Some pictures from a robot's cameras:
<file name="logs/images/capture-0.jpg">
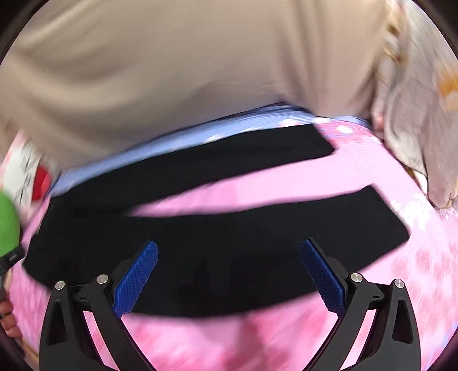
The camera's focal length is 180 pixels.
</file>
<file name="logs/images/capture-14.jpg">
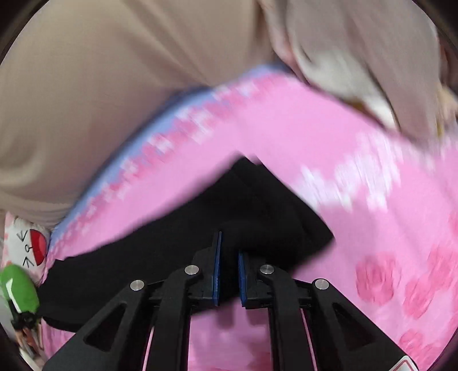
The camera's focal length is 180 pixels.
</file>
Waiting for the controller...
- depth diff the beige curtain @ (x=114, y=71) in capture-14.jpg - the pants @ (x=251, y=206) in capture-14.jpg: 3.3 inches.
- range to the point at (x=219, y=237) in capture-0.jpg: 8.4 inches.
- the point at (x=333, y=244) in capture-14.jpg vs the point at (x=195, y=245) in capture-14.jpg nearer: The point at (x=333, y=244) in capture-14.jpg.
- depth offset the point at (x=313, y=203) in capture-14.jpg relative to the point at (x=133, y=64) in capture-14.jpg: -4.4 inches.
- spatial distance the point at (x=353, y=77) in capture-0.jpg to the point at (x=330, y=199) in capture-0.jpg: 14.5 inches.
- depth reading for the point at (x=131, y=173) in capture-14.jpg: 13.1 inches.
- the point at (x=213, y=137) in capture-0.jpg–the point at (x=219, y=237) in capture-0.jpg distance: 10.2 inches.
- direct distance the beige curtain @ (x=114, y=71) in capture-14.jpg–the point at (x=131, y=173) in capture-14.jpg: 8.9 inches.
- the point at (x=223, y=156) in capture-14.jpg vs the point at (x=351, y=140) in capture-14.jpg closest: The point at (x=351, y=140) in capture-14.jpg.
